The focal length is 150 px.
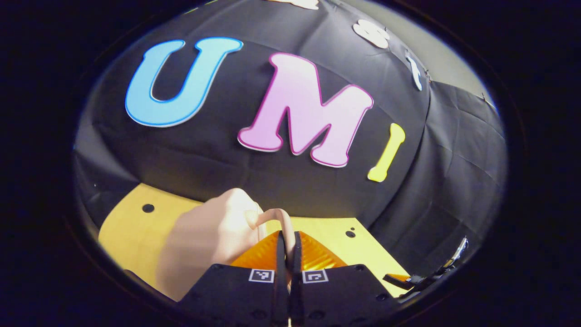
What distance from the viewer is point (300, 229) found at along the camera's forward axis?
56.2cm

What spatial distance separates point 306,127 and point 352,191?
0.39 metres

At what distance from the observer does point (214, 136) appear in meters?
0.33

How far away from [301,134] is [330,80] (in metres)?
0.21

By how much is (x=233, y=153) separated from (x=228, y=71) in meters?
0.25

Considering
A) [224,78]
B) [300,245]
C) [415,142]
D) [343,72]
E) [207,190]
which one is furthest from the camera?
[415,142]

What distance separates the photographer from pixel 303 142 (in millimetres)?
410

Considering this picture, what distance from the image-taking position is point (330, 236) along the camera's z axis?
564 mm

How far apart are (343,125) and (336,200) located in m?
0.36

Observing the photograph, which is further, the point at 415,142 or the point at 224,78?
the point at 415,142

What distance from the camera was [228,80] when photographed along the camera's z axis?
27.2 centimetres

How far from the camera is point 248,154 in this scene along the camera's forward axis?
1.275ft

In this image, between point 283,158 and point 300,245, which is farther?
point 283,158

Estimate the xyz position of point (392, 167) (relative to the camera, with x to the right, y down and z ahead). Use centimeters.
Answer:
(49.2, 0.6, 60.8)

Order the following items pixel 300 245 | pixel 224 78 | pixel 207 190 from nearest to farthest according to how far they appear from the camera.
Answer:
pixel 300 245 → pixel 224 78 → pixel 207 190

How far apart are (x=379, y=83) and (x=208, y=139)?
615 mm

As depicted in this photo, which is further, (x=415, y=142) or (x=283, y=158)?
(x=415, y=142)

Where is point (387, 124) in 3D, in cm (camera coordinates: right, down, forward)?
(37.9, -19.5, 48.1)

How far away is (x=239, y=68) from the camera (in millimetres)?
263

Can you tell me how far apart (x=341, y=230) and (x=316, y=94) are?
657 mm

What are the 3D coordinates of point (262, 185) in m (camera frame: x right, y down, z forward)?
(-0.100, 0.067, 0.465)

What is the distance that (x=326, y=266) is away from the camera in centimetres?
7.3

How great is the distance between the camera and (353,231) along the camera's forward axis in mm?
631
